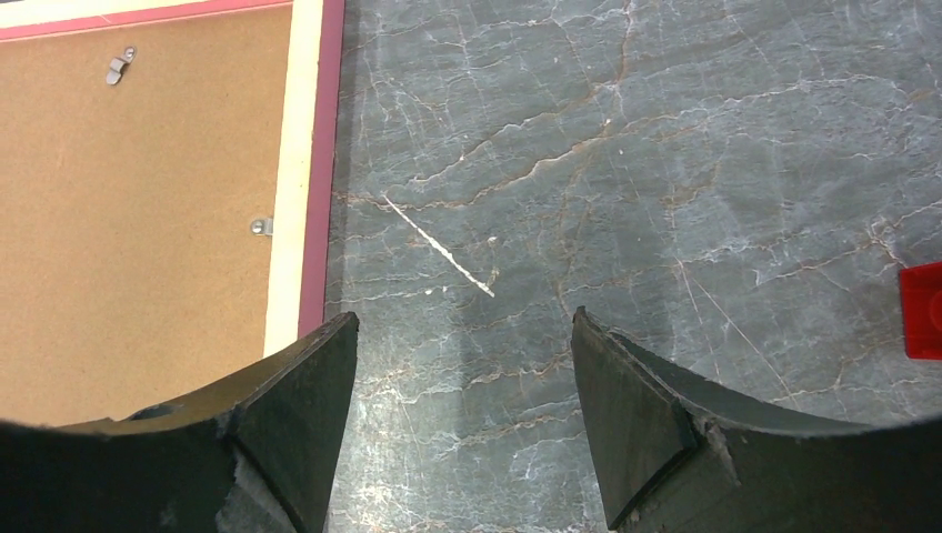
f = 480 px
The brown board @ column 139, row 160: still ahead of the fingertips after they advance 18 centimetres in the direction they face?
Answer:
nope
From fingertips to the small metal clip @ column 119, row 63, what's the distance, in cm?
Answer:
25.1 centimetres
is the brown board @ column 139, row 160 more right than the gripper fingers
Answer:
nope
